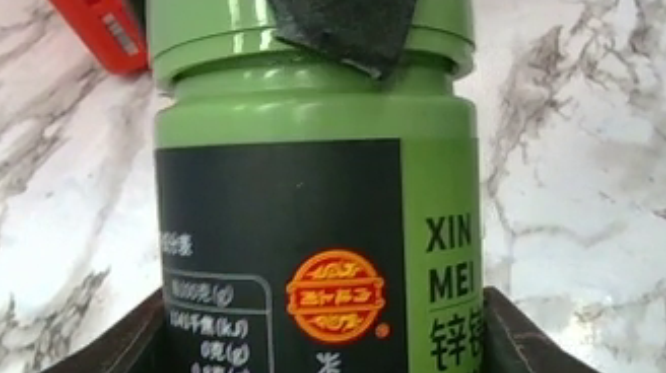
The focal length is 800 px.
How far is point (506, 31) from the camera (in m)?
0.500
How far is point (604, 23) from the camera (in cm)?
48.8
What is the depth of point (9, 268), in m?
0.463
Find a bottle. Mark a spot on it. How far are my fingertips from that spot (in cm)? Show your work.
Where the fingertips would meet: at (336, 308), depth ≈ 14.9 cm
Bottle: at (315, 323), depth ≈ 10.1 cm
Forward = object depth - fingertip depth = 10.1 - 14.9 = -4.8 cm
Right of the fingertips ≈ -0.1 cm
Down from the fingertips ≈ -0.4 cm
Straight-line distance = √(forward² + right² + down²) = √((-4.8)² + (-0.1)² + (-0.4)²) = 4.8 cm
